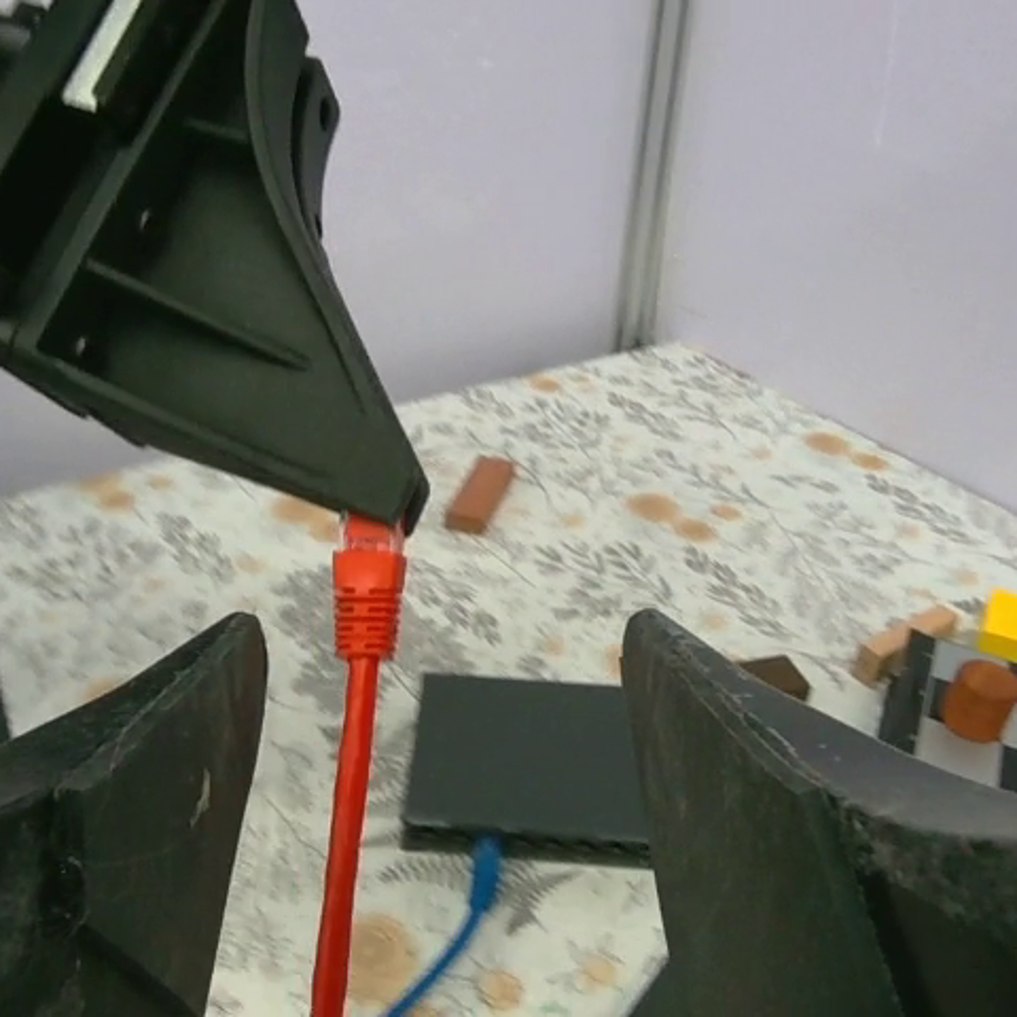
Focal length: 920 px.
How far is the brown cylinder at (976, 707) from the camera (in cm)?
44.3
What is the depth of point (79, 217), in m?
0.181
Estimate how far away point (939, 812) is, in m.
0.067
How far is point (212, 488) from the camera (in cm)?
70.8
